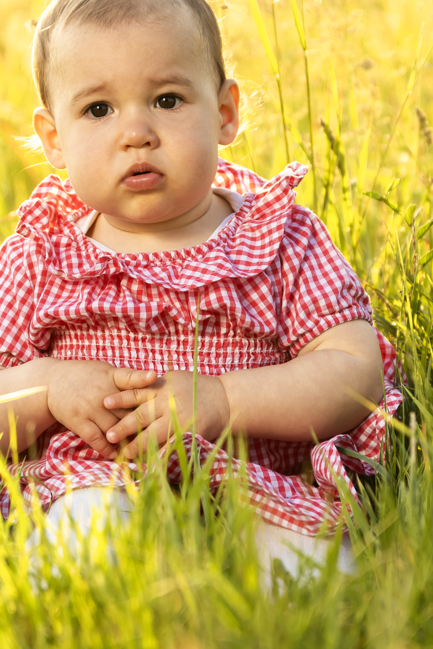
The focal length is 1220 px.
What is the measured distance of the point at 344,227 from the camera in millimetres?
2505

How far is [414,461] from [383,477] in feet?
0.20

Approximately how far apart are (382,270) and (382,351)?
0.34 metres

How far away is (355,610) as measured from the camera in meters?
1.49

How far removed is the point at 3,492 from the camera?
2039mm

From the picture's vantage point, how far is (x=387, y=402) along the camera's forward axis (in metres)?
2.08

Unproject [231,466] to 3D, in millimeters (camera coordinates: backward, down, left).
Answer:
(-1803, 203, -21)

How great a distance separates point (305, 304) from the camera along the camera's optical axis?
210 cm

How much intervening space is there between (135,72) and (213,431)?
0.60 meters

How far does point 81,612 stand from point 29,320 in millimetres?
753

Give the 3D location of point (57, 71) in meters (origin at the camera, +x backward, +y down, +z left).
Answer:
(-2.02, -0.43, 0.27)

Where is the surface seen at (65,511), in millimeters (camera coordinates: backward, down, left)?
(-1664, 247, 201)

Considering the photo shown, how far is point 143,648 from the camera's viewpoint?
1.39 metres

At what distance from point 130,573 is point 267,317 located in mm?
710

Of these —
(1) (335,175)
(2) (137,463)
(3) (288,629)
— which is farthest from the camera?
(1) (335,175)

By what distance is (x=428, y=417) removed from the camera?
1877mm

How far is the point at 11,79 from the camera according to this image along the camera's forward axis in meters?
3.64

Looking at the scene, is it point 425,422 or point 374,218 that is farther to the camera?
point 374,218

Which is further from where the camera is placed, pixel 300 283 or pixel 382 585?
pixel 300 283

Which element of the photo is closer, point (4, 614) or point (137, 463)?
point (4, 614)

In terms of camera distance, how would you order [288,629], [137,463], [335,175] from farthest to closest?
[335,175]
[137,463]
[288,629]

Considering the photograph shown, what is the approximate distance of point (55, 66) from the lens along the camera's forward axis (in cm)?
203

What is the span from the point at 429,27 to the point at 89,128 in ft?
6.05
